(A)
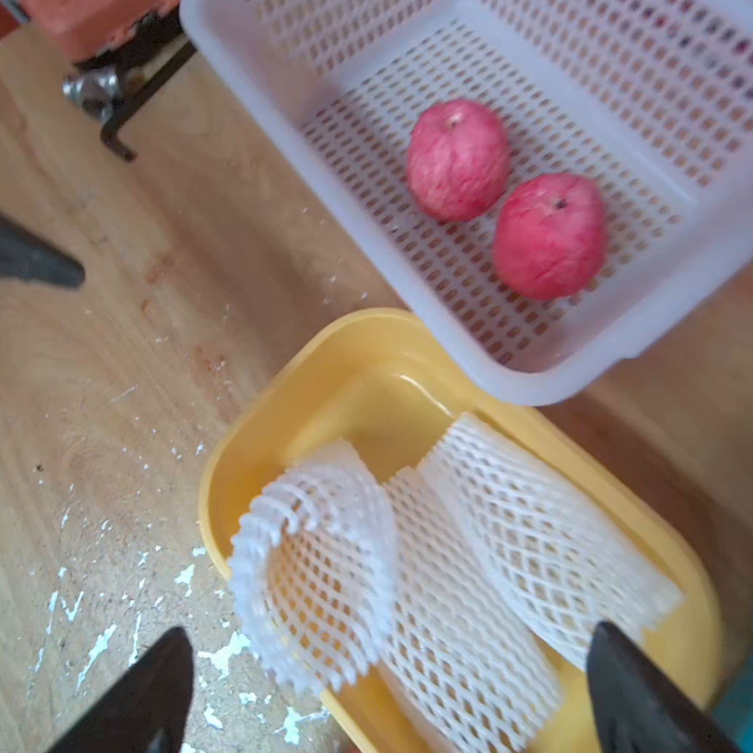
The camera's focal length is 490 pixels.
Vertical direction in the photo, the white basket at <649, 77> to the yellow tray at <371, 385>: down.
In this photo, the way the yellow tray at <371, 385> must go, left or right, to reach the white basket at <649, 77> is right.
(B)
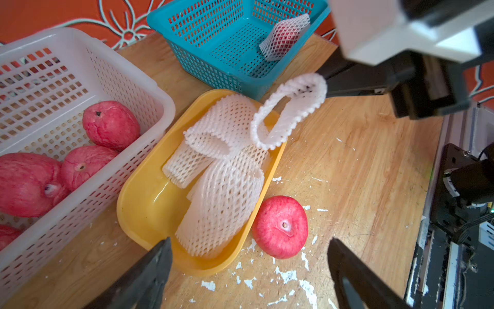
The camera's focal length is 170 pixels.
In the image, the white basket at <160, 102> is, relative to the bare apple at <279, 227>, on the left.
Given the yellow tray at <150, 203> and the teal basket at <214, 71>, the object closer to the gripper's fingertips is the yellow tray.
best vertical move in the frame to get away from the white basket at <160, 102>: down
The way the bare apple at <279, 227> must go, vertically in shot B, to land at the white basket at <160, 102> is up.
